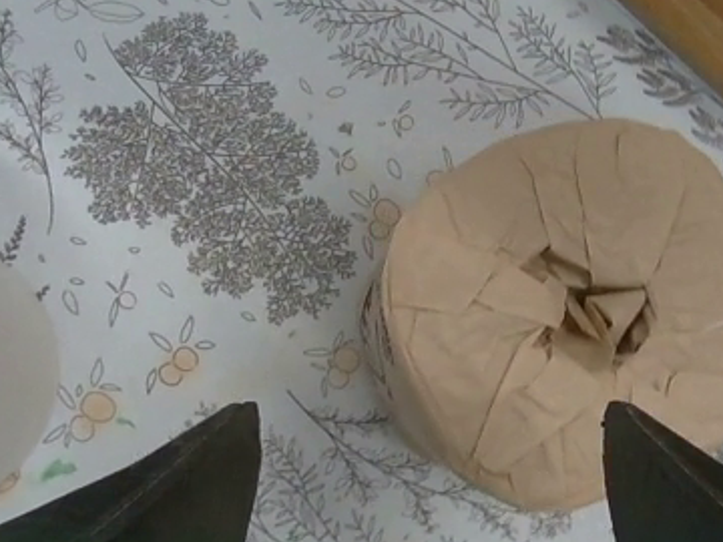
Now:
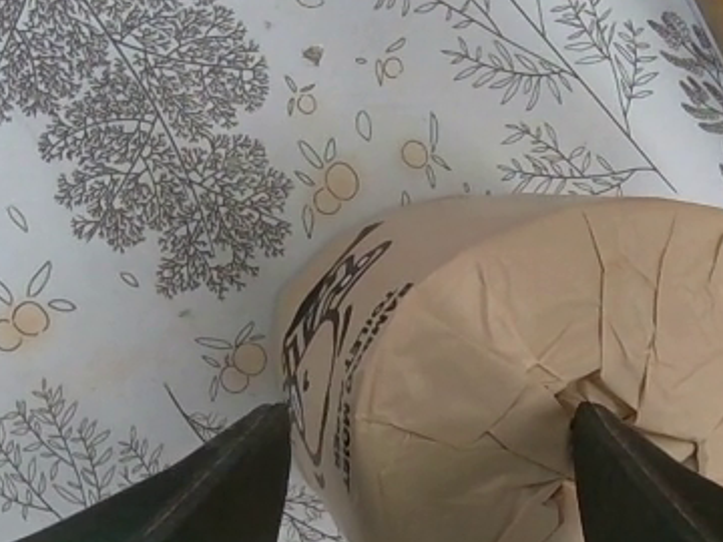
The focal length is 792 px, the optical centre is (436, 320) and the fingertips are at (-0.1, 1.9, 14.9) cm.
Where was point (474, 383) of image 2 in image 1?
[457, 268]
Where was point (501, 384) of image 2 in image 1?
[477, 266]
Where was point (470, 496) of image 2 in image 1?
[475, 347]
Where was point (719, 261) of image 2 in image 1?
[621, 153]
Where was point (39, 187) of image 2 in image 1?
[176, 265]
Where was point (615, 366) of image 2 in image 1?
[560, 240]
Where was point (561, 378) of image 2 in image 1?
[521, 255]
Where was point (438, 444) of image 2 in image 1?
[442, 314]
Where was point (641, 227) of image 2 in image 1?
[553, 143]
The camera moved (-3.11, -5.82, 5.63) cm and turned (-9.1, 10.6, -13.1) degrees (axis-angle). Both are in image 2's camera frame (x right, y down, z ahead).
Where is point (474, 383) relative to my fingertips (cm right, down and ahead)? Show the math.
Same point in image 1: (457, 268)
Lens distortion: small
Corrected for the turn = (457, 268) rotated by (9.1, -10.6, 13.1) degrees = (336, 128)
Shift in y = 128 - 383 = -255 px
Pixels from centre = 128 - 320 = -192 px
Depth = (focal length × move down - pixels from centre × move ahead) / shift = (792 × (-5.82) - (-192) × 5.63) / (-255) = (-4609.44 - (-1080.96)) / (-255) = -3528.48 / (-255) = 13.8 cm
Right of the camera = (x - centre x) × depth / focal length = (474 - 436) × 13.8 / 792 = 0.7 cm
Down from the camera = (y - centre y) × depth / focal length = (383 - 320) × 13.8 / 792 = 1.1 cm
From the fingertips = (right, down, depth) - fingertips = (0.7, 1.1, 13.8) - (-0.1, 1.9, 14.9) = (0.8, -0.8, -1.1) cm
Between the fingers? maybe
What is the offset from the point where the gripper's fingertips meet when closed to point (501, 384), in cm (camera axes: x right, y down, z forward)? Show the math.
Same point in image 1: (477, 266)
Lens distortion: small
Corrected for the turn = (477, 266) rotated by (9.1, -10.6, 13.1) degrees = (356, 131)
Shift in y = 131 - 384 = -253 px
Pixels from centre = 131 - 320 = -189 px
Depth = (focal length × move down - pixels from centre × move ahead) / shift = (792 × (-5.82) - (-189) × 5.63) / (-253) = (-4609.44 - (-1064.07)) / (-253) = -3545.37 / (-253) = 14.0 cm
Right of the camera = (x - centre x) × depth / focal length = (501 - 436) × 14.0 / 792 = 1.1 cm
Down from the camera = (y - centre y) × depth / focal length = (384 - 320) × 14.0 / 792 = 1.1 cm
From the fingertips = (right, down, depth) - fingertips = (1.1, 1.1, 14.0) - (-0.1, 1.9, 14.9) = (1.2, -0.8, -0.9) cm
Between the fingers? maybe
